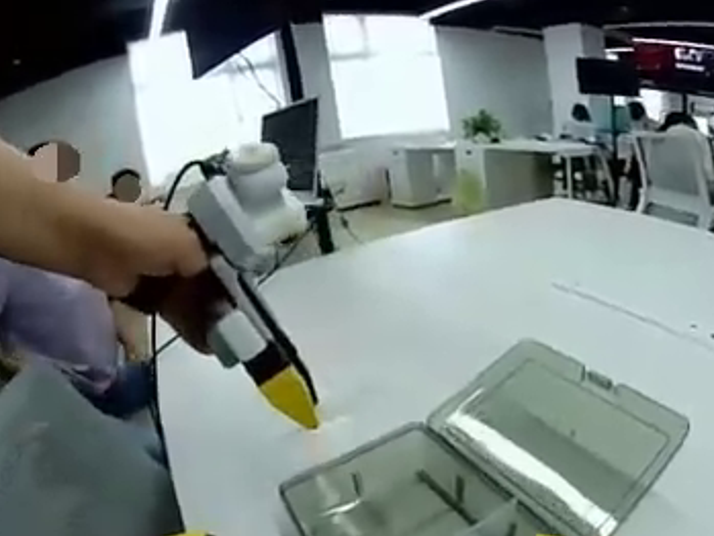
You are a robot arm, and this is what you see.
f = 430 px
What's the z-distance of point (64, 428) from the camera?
0.26 meters.
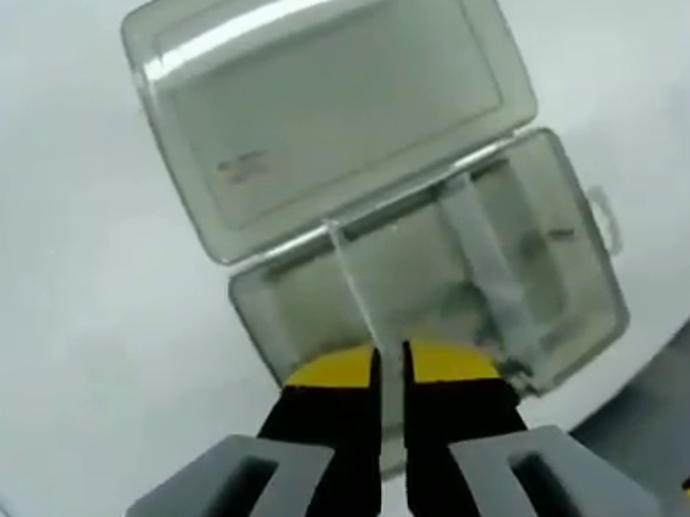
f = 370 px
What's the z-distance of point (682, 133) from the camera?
0.20 meters.
